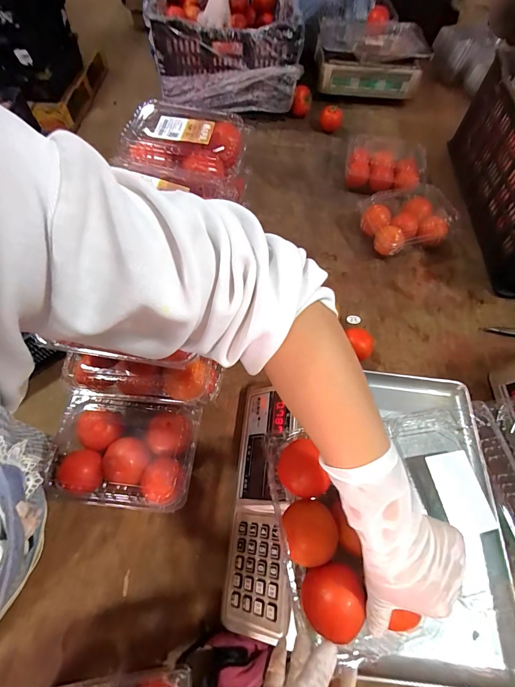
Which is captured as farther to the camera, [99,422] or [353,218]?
[353,218]

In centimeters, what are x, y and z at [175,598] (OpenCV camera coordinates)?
(-11.3, 35.0, 43.5)

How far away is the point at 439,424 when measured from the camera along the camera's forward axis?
1.410ft

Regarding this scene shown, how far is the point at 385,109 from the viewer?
101.1 cm

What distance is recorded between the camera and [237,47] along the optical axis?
779mm

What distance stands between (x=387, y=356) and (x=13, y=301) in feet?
1.957

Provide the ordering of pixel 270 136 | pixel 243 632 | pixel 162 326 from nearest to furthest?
pixel 162 326, pixel 243 632, pixel 270 136

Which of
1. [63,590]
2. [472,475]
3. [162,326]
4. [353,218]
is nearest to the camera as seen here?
[162,326]

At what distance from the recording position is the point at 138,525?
1.543 ft

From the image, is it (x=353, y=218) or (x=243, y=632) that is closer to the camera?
(x=243, y=632)

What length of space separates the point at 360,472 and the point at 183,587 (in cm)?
36.9

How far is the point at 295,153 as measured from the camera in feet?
2.994

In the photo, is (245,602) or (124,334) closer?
(124,334)

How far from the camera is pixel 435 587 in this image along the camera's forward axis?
24.6 centimetres

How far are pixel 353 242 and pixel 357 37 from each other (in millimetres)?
722

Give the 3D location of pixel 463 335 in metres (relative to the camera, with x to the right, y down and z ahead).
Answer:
(0.422, -0.017, 0.651)

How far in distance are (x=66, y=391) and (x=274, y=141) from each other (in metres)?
0.850

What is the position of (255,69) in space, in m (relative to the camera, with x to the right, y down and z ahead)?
(-0.005, -0.699, 0.809)

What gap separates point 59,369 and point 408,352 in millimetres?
595

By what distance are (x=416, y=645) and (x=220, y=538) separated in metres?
0.260

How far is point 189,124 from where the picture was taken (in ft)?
1.648

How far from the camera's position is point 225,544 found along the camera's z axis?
1.514 ft

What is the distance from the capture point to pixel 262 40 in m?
0.773
